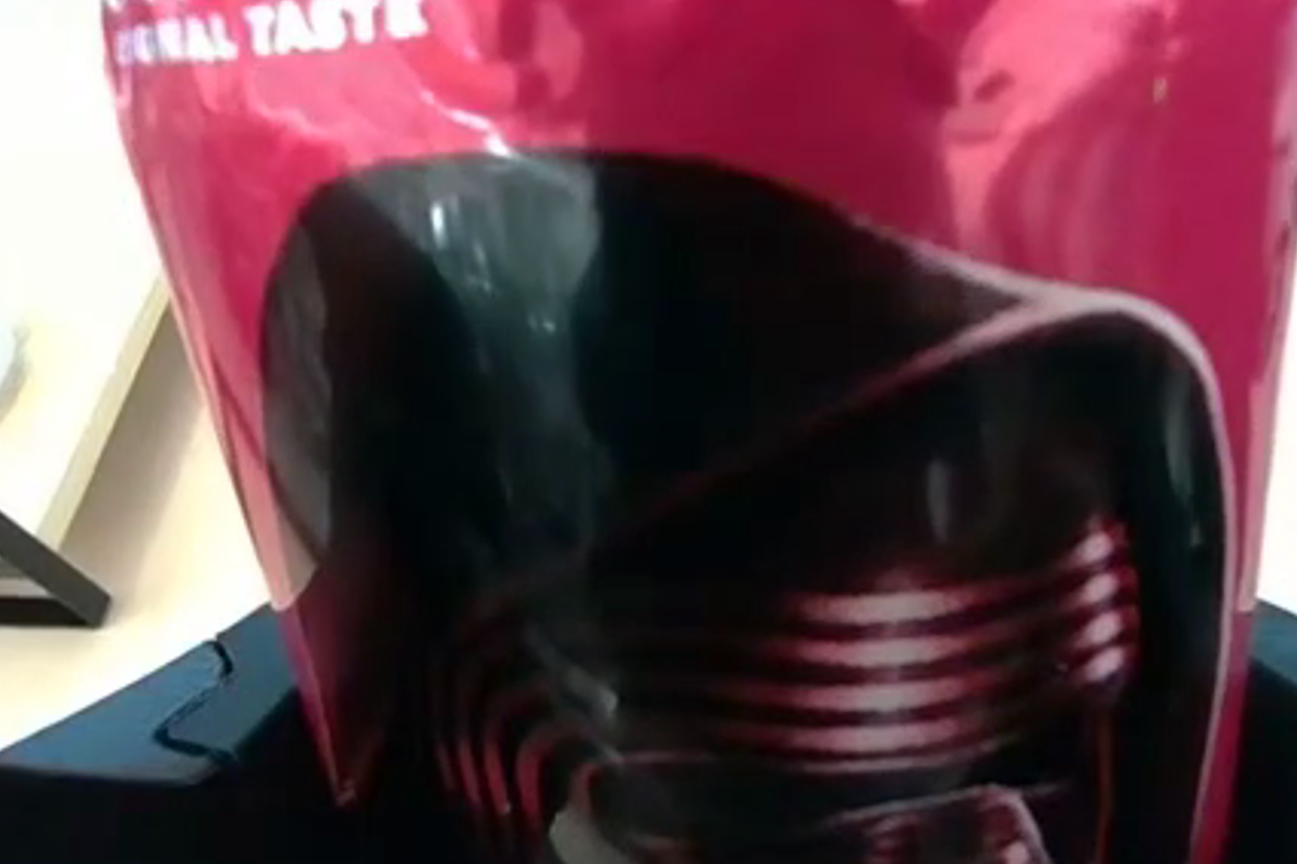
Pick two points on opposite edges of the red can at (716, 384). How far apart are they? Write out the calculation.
Physical size ≈ 6.5 cm
Opposite edges: (205, 384), (1274, 384)
Size in pixels = 1274 - 205 = 1069 px
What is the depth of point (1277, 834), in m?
0.070
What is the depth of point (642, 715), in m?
0.058
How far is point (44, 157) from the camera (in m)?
0.418
